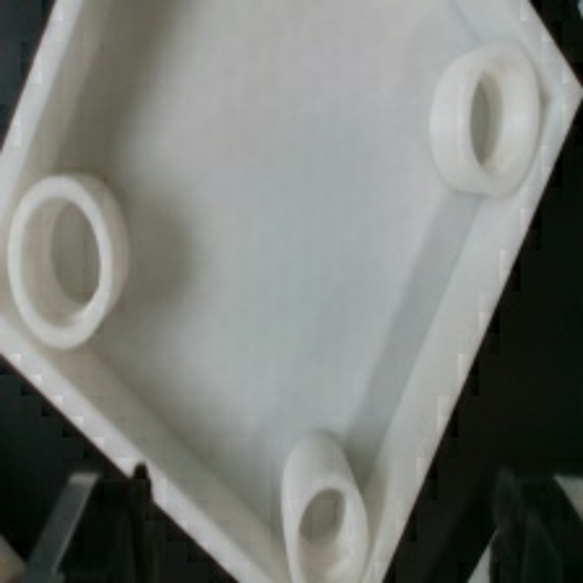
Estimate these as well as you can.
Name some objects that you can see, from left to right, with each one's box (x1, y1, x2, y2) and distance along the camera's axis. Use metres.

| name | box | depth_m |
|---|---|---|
| white plastic tray | [0, 0, 580, 583] | 0.177 |
| white plastic ring | [8, 174, 128, 349] | 0.142 |
| white plastic ring | [281, 435, 370, 583] | 0.170 |
| white plastic ring | [429, 42, 541, 195] | 0.180 |

